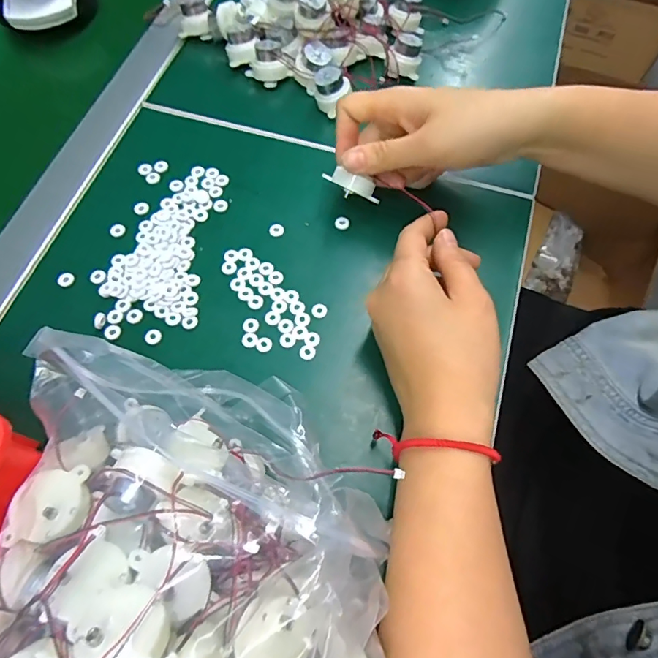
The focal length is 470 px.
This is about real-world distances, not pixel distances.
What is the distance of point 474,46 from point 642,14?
1029 millimetres

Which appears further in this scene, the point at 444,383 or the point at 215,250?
the point at 215,250

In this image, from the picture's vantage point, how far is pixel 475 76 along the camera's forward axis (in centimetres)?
45.4

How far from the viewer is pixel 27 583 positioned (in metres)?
0.215

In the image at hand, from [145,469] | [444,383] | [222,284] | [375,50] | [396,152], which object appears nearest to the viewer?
[145,469]

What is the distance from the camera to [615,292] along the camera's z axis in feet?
3.723

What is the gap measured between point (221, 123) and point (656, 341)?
40.1 centimetres

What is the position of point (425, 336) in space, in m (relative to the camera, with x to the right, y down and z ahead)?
(0.052, 0.004, 0.257)

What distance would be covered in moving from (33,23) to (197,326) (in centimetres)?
35.2

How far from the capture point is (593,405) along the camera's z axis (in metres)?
0.353

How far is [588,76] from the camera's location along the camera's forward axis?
123.8 cm

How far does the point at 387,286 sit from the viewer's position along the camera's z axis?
0.275 meters

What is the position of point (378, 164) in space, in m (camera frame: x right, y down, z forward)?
(0.034, -0.112, 0.323)

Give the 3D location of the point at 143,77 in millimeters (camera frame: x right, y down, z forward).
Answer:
(-180, -244, 461)

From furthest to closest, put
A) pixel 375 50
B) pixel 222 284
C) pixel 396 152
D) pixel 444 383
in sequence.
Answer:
pixel 375 50, pixel 222 284, pixel 396 152, pixel 444 383

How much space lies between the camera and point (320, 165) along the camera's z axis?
0.397 meters

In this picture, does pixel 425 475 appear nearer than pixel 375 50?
Yes

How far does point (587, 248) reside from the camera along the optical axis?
43.34 inches

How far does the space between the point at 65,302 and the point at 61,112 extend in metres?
0.298

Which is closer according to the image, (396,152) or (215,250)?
(396,152)

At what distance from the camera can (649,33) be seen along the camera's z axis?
1.140 meters

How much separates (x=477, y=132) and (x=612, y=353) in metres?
0.205

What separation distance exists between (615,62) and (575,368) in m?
1.227
